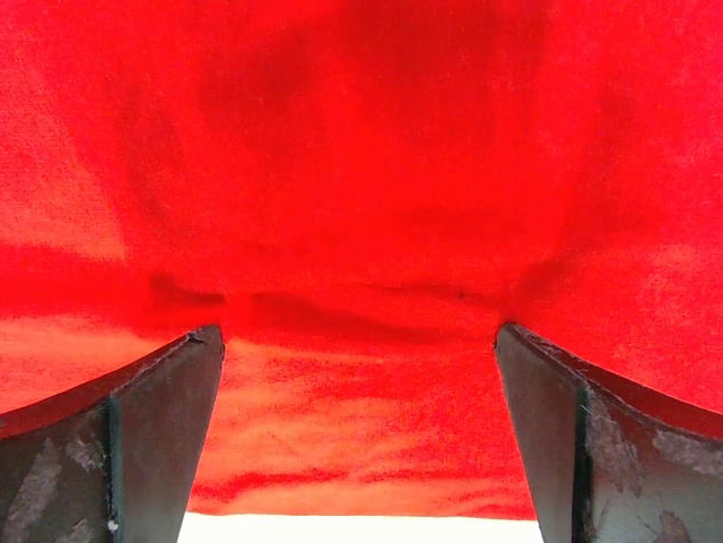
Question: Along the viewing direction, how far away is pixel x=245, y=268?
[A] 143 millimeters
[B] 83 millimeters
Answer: A

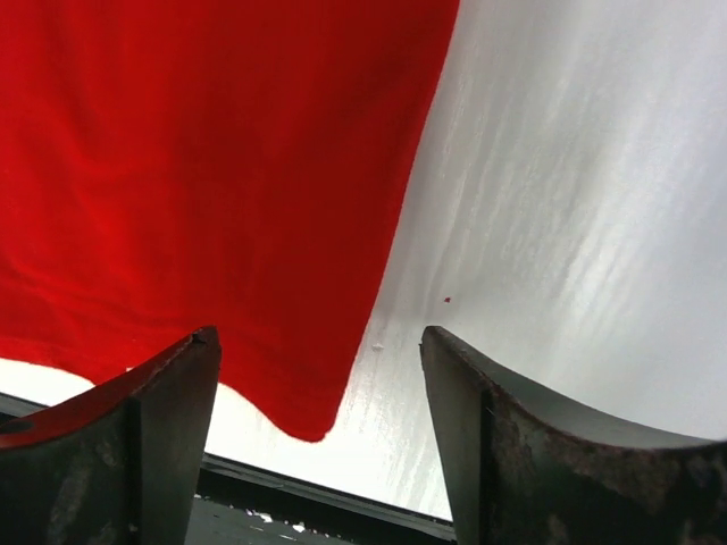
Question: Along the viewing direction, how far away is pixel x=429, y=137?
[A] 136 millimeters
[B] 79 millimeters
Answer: A

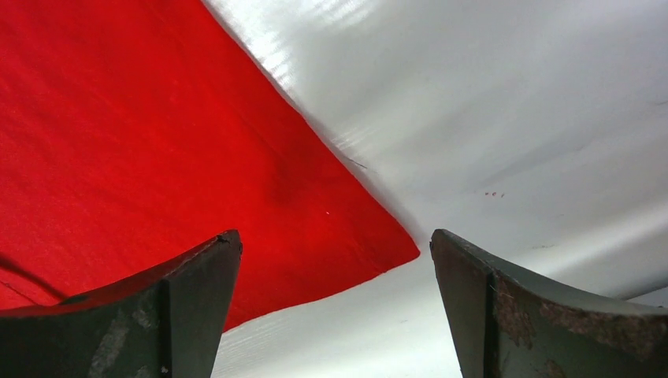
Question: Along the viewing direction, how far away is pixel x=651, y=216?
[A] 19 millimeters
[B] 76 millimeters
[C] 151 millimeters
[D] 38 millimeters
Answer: C

